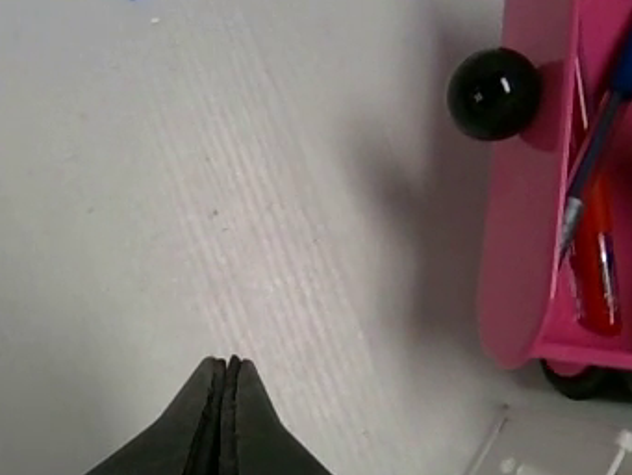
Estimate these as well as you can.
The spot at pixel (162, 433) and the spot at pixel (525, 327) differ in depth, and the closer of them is the spot at pixel (162, 433).
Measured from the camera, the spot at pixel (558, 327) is 25.5 centimetres away.
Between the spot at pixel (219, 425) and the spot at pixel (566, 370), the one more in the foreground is the spot at pixel (219, 425).
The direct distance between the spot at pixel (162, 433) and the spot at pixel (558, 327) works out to 18.7 centimetres.
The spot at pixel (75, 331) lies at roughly 30.2 centimetres from the camera.
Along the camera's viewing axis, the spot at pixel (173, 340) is 31.0 centimetres out.
